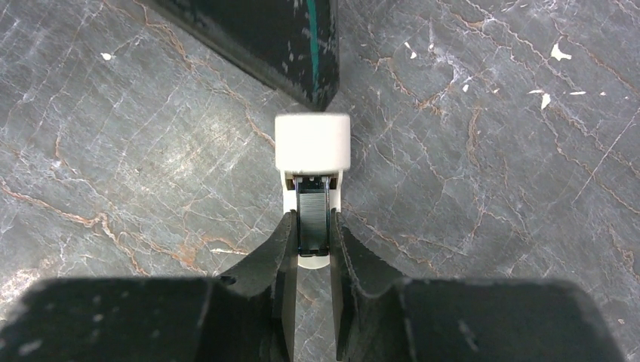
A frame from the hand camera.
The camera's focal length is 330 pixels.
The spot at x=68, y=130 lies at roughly 15.9 cm from the camera.
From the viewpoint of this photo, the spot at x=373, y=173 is 16.4 cm away.
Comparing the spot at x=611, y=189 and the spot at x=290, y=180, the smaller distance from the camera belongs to the spot at x=290, y=180.
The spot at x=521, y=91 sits 16.5 cm from the camera.
